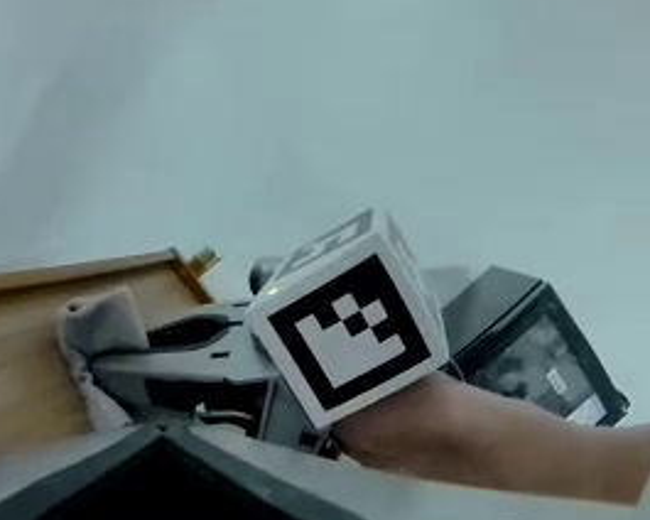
Checking: how far is point (x=202, y=413) from my camera right now (mm)? Answer in JSON.
=> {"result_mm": 182}
So how far away from us is point (x=459, y=334) in this picture (mm)? Answer in JSON.
=> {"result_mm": 953}
Which of point (x=278, y=489) and point (x=104, y=415) is at the front, depth-wise? Answer in JSON.
=> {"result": "point (x=278, y=489)"}
Point (x=111, y=457): less than 40 mm from camera? Answer in JSON.
=> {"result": false}
Camera distance of point (x=234, y=491) (mm)? Answer in JSON.
=> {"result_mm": 74}
depth of point (x=74, y=396)
[mm] Answer in JSON.
=> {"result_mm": 179}
Estimate the true distance between point (x=202, y=413) and point (x=74, y=396). [mm] Answer in JSON.
=> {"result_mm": 83}
